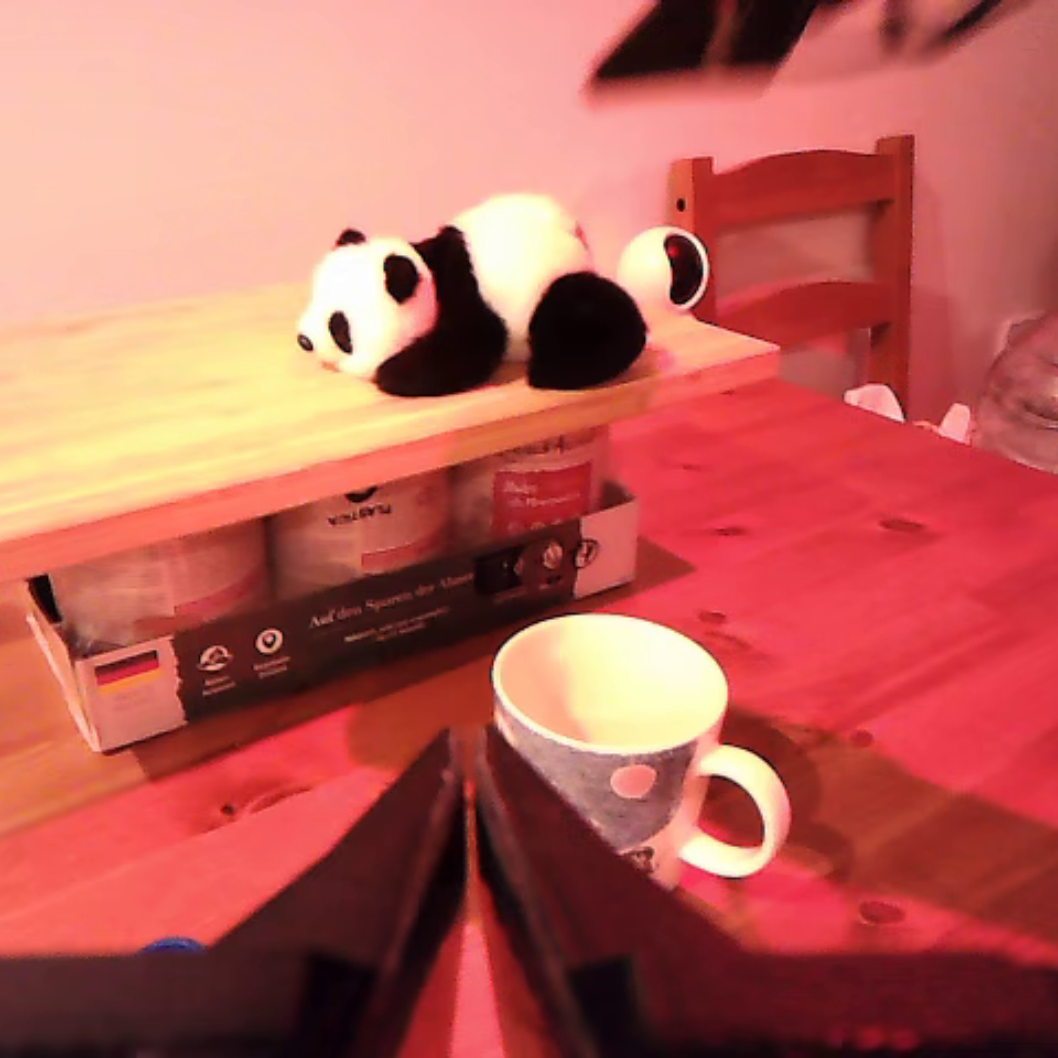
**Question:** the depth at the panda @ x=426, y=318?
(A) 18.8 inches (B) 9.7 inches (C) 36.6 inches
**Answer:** A

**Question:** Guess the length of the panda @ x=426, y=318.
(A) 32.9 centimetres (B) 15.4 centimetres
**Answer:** B

